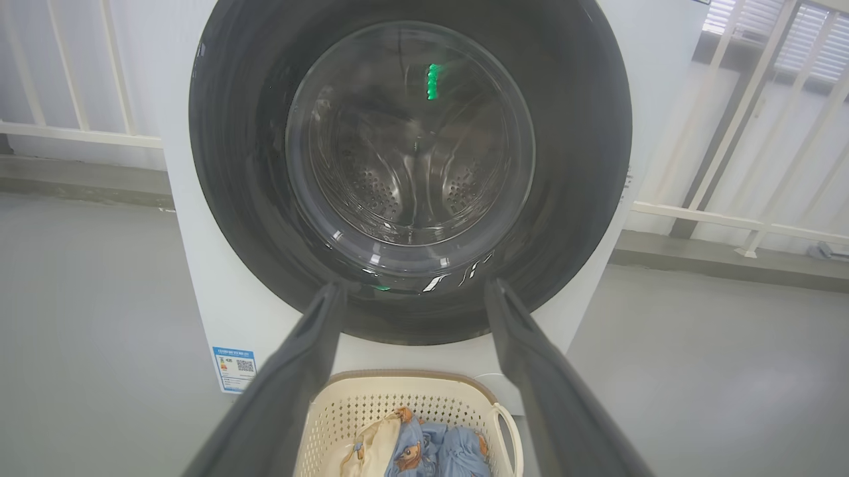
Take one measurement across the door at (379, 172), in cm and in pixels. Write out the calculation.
Actual size ≈ 48.7 cm
Edges: (197, 172), (626, 172)
Size in pixels = 626 − 197 = 429 px
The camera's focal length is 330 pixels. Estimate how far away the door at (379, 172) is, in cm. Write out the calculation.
Depth = focal length × actual size / size in pixels = 330 × 48.7 / 429 = 37.5 cm
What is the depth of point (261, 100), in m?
0.349
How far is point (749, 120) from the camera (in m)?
1.311
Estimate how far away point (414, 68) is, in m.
0.364
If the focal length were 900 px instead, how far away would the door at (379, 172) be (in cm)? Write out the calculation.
Depth = focal length × actual size / size in pixels = 900 × 48.7 / 429 = 102.2 cm
